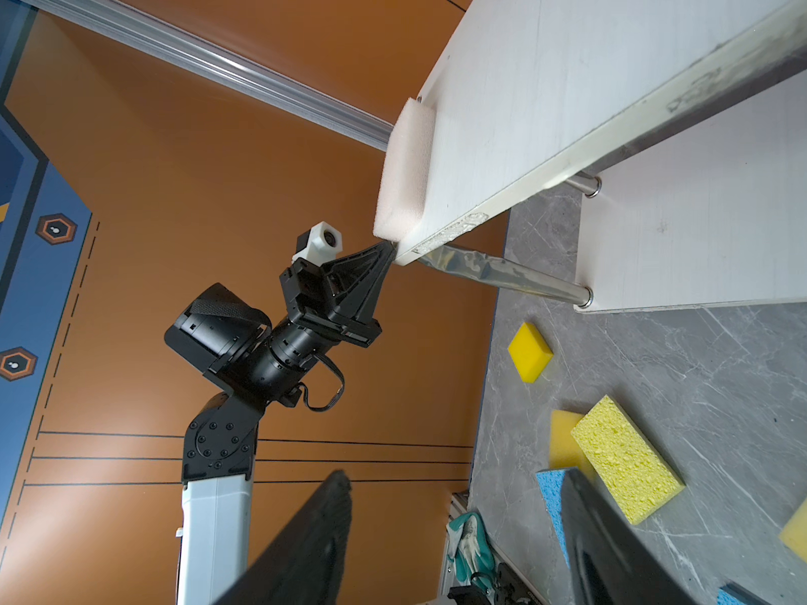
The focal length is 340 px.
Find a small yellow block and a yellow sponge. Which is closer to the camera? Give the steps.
Small yellow block: at (531, 354), depth ≈ 62.3 cm
Yellow sponge: at (642, 482), depth ≈ 40.4 cm
Comparison: 40.4 < 62.3
Answer: yellow sponge
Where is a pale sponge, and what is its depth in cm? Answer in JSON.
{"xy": [400, 210], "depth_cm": 29.8}
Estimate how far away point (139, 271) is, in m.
0.574
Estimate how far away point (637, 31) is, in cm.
12.0
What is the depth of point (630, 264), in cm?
43.1
